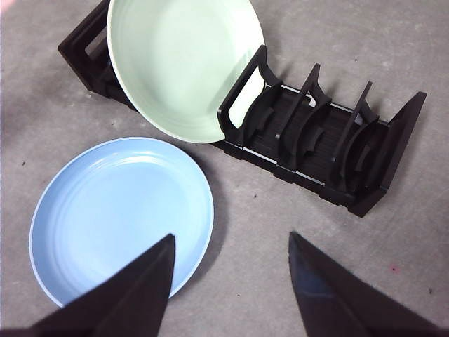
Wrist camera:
Taking the black rack near (327, 147) as reference, does the green plate near (179, 53) lie to the right or left of it in the picture?
1) right
2) left
=> 2
Assuming the gripper stays put, which way should the blue plate near (131, 191) be moved to align with it? Pick left or right.
1) left
2) right
=> 2
Going by the picture alone, is the black rack near (327, 147) up or down from the green plate near (179, 53)? Pick one.
1) up
2) down
=> 2
Compared to the blue plate near (131, 191), is the green plate near (179, 53) down or up on screen?
1) down
2) up
=> 2
